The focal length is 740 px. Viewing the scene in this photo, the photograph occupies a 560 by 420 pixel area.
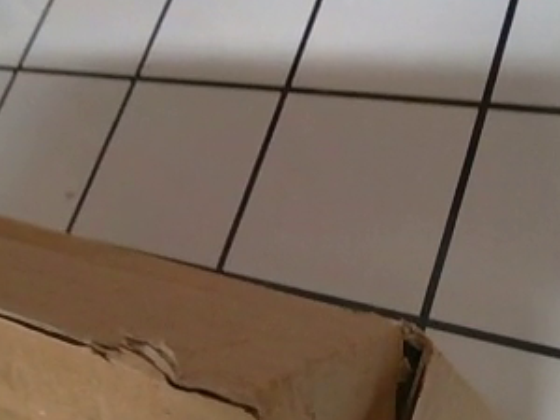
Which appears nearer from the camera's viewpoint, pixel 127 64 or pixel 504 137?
pixel 504 137

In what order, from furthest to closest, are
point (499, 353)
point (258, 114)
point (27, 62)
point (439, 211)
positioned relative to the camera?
point (27, 62)
point (258, 114)
point (439, 211)
point (499, 353)

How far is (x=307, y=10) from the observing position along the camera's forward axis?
15.34 inches

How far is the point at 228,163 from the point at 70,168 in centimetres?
10.3

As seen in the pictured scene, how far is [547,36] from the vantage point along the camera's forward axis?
32.6cm

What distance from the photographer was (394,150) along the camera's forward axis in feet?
1.093

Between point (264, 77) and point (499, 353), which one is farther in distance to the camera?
point (264, 77)

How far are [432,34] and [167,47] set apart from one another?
153mm

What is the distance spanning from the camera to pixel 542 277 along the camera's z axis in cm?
28.4

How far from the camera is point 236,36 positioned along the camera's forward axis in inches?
15.83

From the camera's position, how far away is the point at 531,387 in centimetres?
26.9

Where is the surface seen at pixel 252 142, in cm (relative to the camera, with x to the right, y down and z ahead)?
(-1.4, -3.3, 36.7)

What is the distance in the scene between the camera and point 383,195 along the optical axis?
326 mm

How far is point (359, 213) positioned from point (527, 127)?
7.9 centimetres

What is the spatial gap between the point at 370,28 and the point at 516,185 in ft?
0.374

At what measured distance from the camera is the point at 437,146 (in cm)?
32.5

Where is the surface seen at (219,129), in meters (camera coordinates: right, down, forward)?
(-0.031, -0.041, 0.379)

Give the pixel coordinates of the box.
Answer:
(32, 333)
